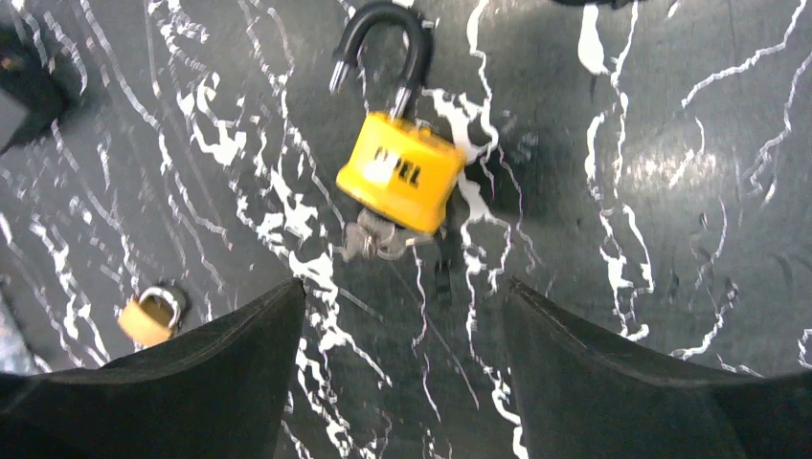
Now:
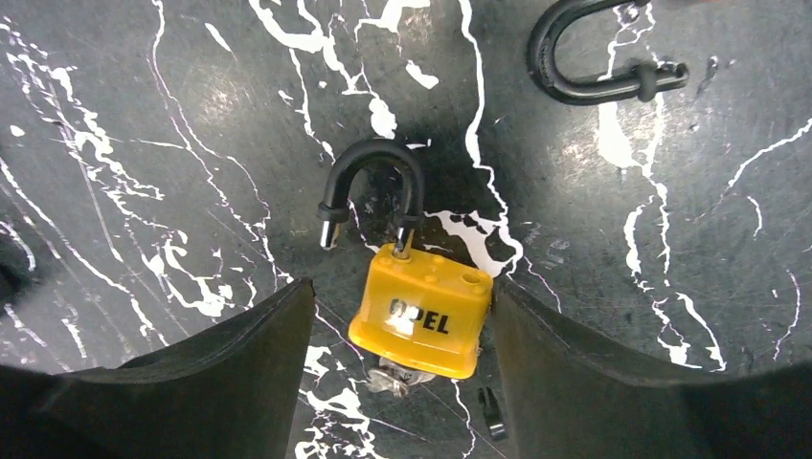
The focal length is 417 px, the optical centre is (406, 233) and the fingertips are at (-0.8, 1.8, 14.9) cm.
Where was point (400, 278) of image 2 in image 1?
[388, 129]
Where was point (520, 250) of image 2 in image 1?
[496, 138]
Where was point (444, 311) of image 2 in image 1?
[419, 162]
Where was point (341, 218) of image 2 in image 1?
[352, 61]
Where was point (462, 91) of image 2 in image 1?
out of view
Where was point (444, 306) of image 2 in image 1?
[419, 159]
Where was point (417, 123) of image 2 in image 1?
[430, 3]
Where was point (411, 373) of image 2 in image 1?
[381, 229]
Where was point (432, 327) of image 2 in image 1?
[406, 176]
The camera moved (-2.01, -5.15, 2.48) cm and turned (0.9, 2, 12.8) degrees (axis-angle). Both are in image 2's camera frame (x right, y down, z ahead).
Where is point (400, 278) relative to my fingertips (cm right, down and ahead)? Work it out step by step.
Same point in image 1: (388, 129)
Lens distortion: small
With the camera's turn undone = (388, 129) rotated by (-0.9, -2, -12.8) degrees = (352, 144)
Shift in y = 144 - 278 = -134 px
Pixels from centre = 144 - 233 = -89 px
Depth = (focal length × move down - pixels from centre × move ahead) / shift = (417 × (-5.15) - (-89) × 2.48) / (-134) = (-2147.55 - (-220.72)) / (-134) = -1926.83 / (-134) = 14.4 cm
Right of the camera = (x - centre x) × depth / focal length = (400 - 406) × 14.4 / 417 = -0.2 cm
Down from the camera = (y - centre y) × depth / focal length = (278 - 233) × 14.4 / 417 = 1.6 cm
From the fingertips = (right, down, depth) - fingertips = (-0.2, 1.6, 14.4) - (-0.8, 1.8, 14.9) = (0.6, -0.2, -0.5) cm
Would closing now pinch that exact spot? yes
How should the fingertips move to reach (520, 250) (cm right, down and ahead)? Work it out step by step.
Same point in image 1: (496, 138)
Lens distortion: small
With the camera's turn undone = (496, 138) rotated by (-0.9, -2, -12.8) degrees = (458, 130)
Shift in y = 130 - 250 = -120 px
Pixels from centre = 130 - 233 = -103 px
Depth = (focal length × move down - pixels from centre × move ahead) / shift = (417 × (-5.15) - (-103) × 2.48) / (-120) = (-2147.55 - (-255.44)) / (-120) = -1892.11 / (-120) = 15.8 cm
Right of the camera = (x - centre x) × depth / focal length = (520 - 406) × 15.8 / 417 = 4.3 cm
Down from the camera = (y - centre y) × depth / focal length = (250 - 233) × 15.8 / 417 = 0.6 cm
From the fingertips = (right, down, depth) - fingertips = (4.3, 0.6, 15.8) - (-0.8, 1.8, 14.9) = (5.1, -1.2, 0.9) cm
Would closing now pinch that exact spot? no
